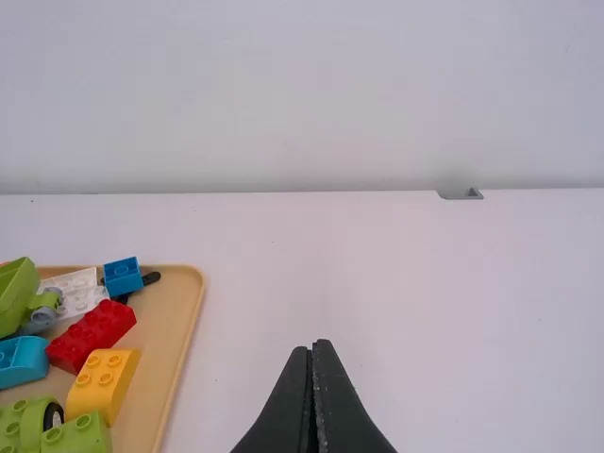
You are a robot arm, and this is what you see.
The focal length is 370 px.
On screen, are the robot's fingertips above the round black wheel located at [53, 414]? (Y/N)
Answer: Y.
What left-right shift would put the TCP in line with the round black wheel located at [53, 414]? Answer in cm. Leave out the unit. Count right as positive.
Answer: -17.7
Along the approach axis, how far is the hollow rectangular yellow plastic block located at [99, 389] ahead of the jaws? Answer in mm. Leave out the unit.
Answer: 117
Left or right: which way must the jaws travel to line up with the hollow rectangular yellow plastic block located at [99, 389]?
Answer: left
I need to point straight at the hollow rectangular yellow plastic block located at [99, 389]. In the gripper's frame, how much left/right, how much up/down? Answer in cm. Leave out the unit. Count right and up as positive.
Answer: (-15.3, -14.7)
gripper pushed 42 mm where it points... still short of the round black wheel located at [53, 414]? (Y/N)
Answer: Y.
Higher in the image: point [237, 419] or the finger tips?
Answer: The finger tips.
